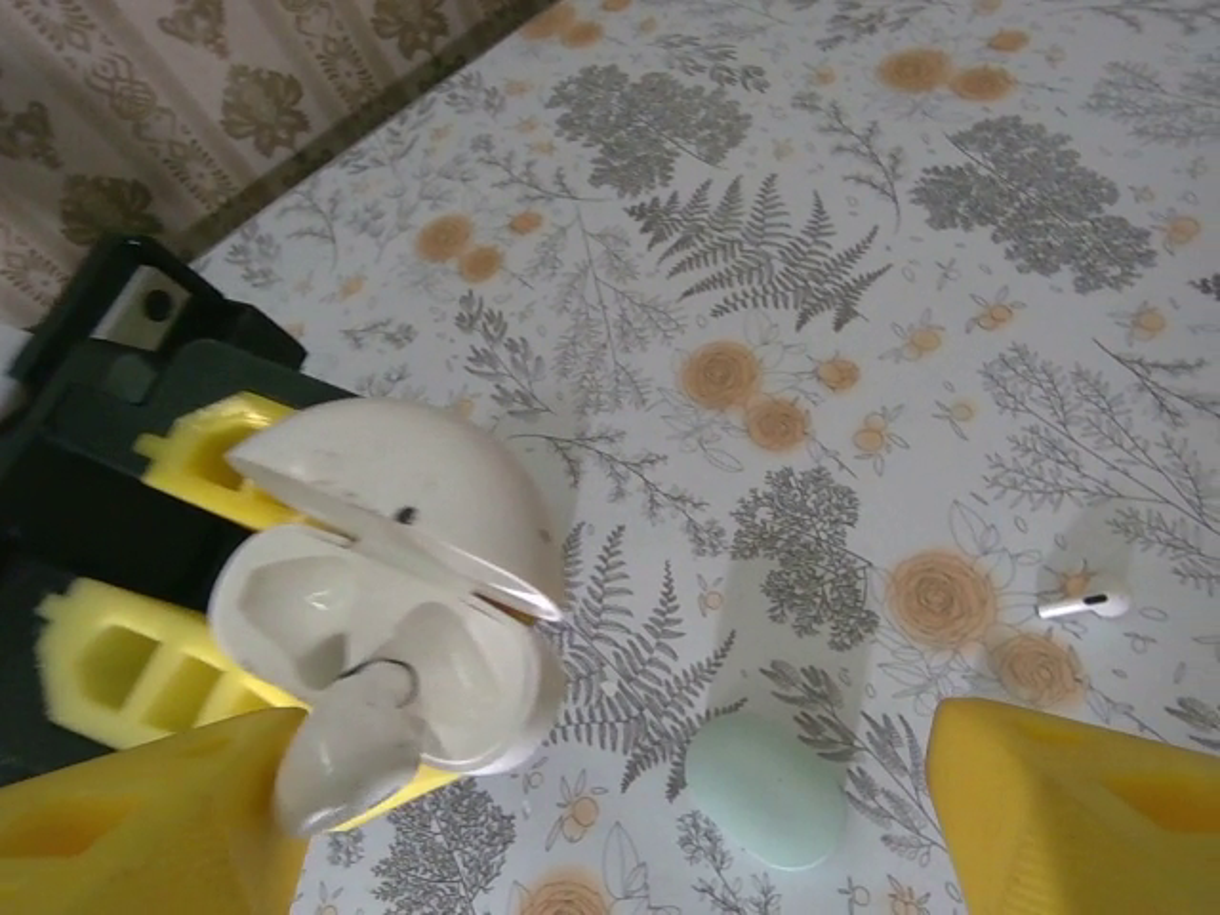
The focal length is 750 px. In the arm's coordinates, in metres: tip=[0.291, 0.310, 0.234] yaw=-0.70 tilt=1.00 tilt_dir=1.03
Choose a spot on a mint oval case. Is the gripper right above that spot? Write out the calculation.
Mint oval case: at (767, 786)
Spot straight below the gripper: (756, 842)
Gap right in the image ≈ 0.006 m
Gap up in the image ≈ 0.018 m
Image right, in the arm's axes = (cos(yaw), sin(yaw)) = (cos(-0.70), sin(-0.70)) = (0.765, -0.644)
Image up, in the arm's axes = (-sin(yaw), cos(yaw)) = (0.644, 0.765)
Move = gap right × image right + gap up × image up = 0.006 × (0.765, -0.644) + 0.018 × (0.644, 0.765) = (0.016, 0.010) m
Goal = tip + move = (0.291, 0.310) + (0.016, 0.010) = (0.307, 0.320) m
Distance to move = √(0.016² + 0.010²) = 0.019 m
Lined up (within 0.02 m)? 0.019 < 0.02, so yes
